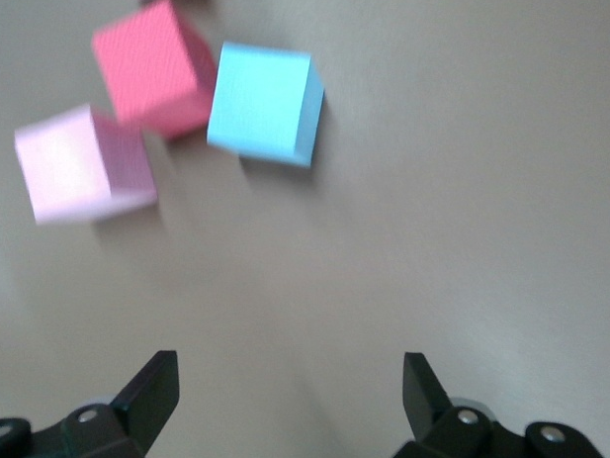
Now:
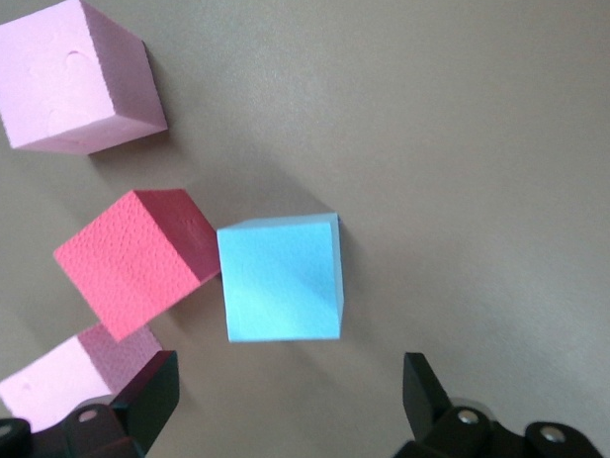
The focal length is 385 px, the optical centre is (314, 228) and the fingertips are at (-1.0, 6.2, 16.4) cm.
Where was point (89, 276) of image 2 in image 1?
[114, 63]
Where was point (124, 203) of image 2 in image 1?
[157, 10]
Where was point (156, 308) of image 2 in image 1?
[157, 99]
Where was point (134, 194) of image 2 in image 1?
[167, 4]
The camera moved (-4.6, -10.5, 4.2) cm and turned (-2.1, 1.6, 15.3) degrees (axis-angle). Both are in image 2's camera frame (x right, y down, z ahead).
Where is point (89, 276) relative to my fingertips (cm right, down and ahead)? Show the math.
In image 1: (114, 63)
Lens distortion: small
With the camera's turn undone = (114, 63) rotated by (2.1, -1.6, -15.3) degrees = (58, 106)
Disparity in y = 106 − 276 = -170 px
Pixels from centre = 106 − 228 = -122 px
Depth = (focal length × move down − pixels from centre × move ahead) / disparity = (385 × (-10.5) − (-122) × 4.2) / (-170) = (-4042.5 − (-512.4)) / (-170) = -3530.1 / (-170) = 20.8 cm
Right of the camera = (x − centre x) × depth / focal length = (89 − 314) × 20.8 / 385 = -12.2 cm
Down from the camera = (y − centre y) × depth / focal length = (276 − 228) × 20.8 / 385 = 2.6 cm
Offset = (right, down, depth) − fingertips = (-12.2, 2.6, 20.8) − (-1.0, 6.2, 16.4) = (-11.2, -3.6, 4.4) cm
Between the fingers? no
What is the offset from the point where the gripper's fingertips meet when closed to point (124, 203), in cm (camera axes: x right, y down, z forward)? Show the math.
In image 1: (157, 10)
Lens distortion: small
With the camera's turn undone = (157, 10) rotated by (2.1, -1.6, -15.3) degrees = (85, 41)
Disparity in y = 41 − 203 = -162 px
Pixels from centre = 41 − 228 = -187 px
Depth = (focal length × move down − pixels from centre × move ahead) / disparity = (385 × (-10.5) − (-187) × 4.2) / (-162) = (-4042.5 − (-785.4)) / (-162) = -3257.1 / (-162) = 20.1 cm
Right of the camera = (x − centre x) × depth / focal length = (124 − 314) × 20.1 / 385 = -9.9 cm
Down from the camera = (y − centre y) × depth / focal length = (203 − 228) × 20.1 / 385 = -1.3 cm
Offset = (right, down, depth) − fingertips = (-9.9, -1.3, 20.1) − (-1.0, 6.2, 16.4) = (-8.9, -7.5, 3.7) cm
Between the fingers? no
